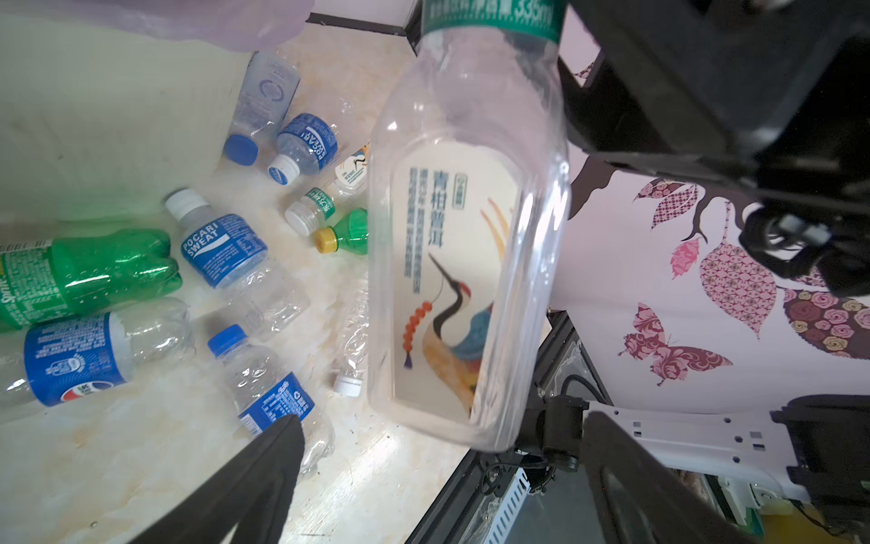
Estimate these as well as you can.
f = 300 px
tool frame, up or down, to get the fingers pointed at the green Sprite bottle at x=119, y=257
down
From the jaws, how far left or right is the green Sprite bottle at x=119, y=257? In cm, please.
left by 26.2 centimetres
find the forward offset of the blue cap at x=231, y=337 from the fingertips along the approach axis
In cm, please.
17.5 centimetres
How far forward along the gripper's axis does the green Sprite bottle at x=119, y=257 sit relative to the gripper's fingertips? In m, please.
0.166 metres
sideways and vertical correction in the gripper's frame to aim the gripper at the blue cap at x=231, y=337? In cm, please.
left by 20.1 centimetres, down by 10.9 centimetres
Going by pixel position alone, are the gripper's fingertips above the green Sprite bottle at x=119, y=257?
no
